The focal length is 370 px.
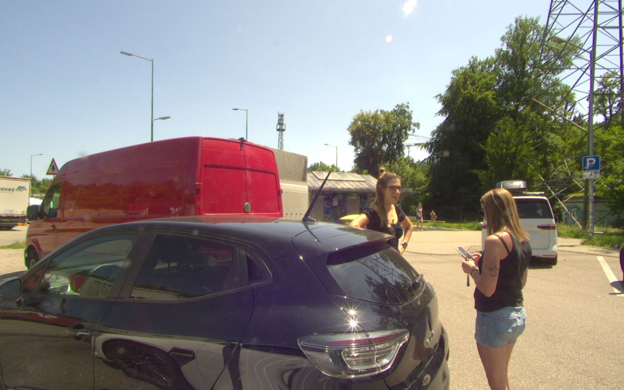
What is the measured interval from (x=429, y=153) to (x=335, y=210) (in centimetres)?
3308

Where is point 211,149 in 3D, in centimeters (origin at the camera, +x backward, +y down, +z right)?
(-511, -61, -139)

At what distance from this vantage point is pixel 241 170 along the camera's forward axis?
5497 millimetres

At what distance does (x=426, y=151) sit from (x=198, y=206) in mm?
52257

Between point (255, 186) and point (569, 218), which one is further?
point (569, 218)

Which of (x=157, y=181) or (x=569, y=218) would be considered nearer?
(x=157, y=181)

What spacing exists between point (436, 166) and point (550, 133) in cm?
1557

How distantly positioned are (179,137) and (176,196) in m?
0.84

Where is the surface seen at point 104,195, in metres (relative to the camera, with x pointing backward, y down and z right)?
(-6.21, 0.01, -3.53)

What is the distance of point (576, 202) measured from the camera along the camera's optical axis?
37.2 m

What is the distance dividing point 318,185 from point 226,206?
2252 cm

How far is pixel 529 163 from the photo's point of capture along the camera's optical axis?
101 feet

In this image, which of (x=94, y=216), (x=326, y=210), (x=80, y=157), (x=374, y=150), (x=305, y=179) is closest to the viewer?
(x=94, y=216)

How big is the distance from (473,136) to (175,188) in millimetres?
54074

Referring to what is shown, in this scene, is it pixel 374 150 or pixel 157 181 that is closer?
pixel 157 181

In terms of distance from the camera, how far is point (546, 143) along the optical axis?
48852 mm

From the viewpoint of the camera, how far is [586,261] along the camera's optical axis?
1103cm

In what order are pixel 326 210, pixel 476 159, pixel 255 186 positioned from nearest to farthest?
pixel 255 186 < pixel 326 210 < pixel 476 159

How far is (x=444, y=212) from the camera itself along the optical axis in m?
55.5

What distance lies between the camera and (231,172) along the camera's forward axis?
5.32 m

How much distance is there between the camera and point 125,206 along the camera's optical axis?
19.0 feet

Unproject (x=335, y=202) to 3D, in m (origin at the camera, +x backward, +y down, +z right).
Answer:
(-29.66, 0.59, 1.85)

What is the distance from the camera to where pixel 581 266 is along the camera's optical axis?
10052 mm
